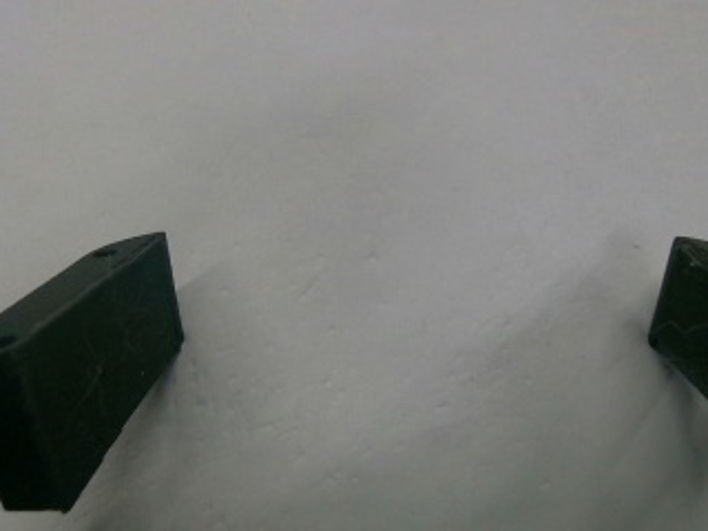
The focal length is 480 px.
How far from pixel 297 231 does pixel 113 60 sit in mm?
69

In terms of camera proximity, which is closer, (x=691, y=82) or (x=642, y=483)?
(x=642, y=483)

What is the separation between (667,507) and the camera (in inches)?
3.33

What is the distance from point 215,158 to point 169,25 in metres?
0.04

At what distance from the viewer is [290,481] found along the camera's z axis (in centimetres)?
8.9

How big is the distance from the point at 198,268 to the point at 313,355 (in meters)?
0.03

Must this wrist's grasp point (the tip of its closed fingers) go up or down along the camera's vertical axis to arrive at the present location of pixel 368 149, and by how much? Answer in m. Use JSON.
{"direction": "up", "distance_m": 0.030}

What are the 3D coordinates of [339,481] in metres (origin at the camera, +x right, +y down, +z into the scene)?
(-0.003, 0.040, 0.089)

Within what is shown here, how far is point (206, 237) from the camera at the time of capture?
108 millimetres

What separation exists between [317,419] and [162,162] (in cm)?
6.9

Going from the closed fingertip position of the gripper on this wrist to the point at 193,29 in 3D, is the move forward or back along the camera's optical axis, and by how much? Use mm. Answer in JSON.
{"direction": "forward", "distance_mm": 18}

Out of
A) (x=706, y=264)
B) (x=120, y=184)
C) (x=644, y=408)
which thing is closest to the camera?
(x=706, y=264)

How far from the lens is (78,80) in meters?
0.12

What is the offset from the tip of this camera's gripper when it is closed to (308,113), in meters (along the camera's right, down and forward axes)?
(-0.028, -0.039, 0.008)

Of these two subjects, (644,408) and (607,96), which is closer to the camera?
(644,408)

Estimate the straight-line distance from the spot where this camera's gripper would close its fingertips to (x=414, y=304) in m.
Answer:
0.01

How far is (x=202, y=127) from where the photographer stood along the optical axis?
118mm

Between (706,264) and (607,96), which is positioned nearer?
(706,264)

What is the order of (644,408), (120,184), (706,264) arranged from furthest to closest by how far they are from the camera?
(120,184)
(644,408)
(706,264)

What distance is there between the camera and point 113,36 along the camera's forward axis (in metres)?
0.13

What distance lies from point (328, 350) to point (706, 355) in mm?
66

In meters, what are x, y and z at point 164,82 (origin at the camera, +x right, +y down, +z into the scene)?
(-0.047, -0.046, 0.123)

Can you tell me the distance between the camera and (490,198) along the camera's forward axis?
4.28 inches

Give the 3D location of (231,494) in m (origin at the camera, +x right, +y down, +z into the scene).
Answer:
(-0.022, 0.042, 0.089)

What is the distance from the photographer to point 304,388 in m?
0.10

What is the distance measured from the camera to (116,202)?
11.1 cm

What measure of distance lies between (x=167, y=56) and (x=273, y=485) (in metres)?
0.11
